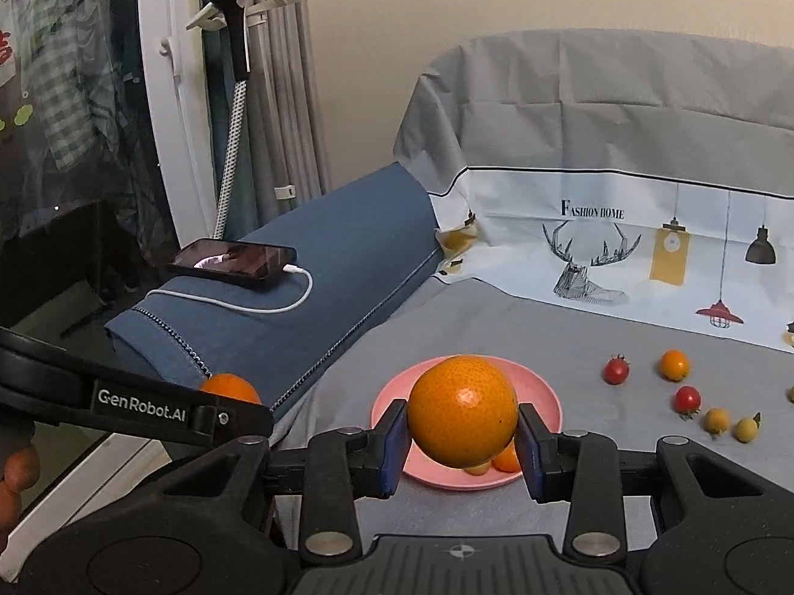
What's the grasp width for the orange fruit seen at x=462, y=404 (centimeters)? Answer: Somewhere near 3.3 cm.
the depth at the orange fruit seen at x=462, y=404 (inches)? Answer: The depth is 4.9 in.
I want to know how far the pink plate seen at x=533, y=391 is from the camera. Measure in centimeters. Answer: Around 50.8 cm.
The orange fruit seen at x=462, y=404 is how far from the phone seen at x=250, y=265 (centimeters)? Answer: 42.7 cm
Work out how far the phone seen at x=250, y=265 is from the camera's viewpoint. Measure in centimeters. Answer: 47.0 cm.
